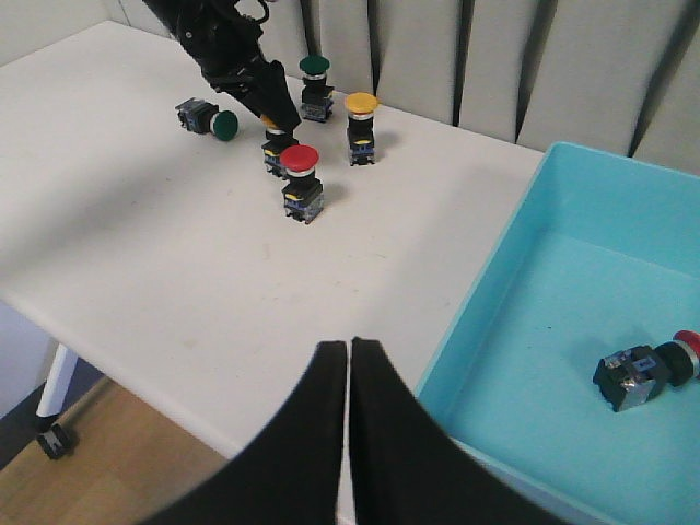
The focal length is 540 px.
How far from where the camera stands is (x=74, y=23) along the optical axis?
0.921 m

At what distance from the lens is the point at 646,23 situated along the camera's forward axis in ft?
1.668

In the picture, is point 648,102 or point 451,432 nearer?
point 451,432

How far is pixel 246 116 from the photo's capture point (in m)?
0.730

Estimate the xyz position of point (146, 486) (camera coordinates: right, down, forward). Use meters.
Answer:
(-0.400, 0.472, 1.085)

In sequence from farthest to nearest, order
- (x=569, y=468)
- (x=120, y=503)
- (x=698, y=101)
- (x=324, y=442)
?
1. (x=120, y=503)
2. (x=698, y=101)
3. (x=569, y=468)
4. (x=324, y=442)

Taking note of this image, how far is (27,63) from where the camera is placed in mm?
853

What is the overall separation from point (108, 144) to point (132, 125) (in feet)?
0.155

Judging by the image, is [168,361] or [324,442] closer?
[324,442]

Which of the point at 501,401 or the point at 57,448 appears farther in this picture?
the point at 57,448

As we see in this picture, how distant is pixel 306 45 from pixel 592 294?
1.690 feet

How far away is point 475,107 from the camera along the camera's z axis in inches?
26.62

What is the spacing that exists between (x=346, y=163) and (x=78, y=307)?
332mm

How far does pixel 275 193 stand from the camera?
618 millimetres

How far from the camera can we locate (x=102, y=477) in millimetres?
1101

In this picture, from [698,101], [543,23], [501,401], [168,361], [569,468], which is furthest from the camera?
[543,23]

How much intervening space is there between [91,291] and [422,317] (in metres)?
0.316

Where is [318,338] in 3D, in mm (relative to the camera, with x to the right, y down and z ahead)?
(-24, 79, 478)

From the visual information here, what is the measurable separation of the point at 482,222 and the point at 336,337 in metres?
0.214

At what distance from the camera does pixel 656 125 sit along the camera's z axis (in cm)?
57.0

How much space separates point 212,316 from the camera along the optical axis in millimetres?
496

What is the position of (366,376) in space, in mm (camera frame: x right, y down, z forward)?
(4, 22, 95)

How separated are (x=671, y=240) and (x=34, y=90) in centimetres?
84.3
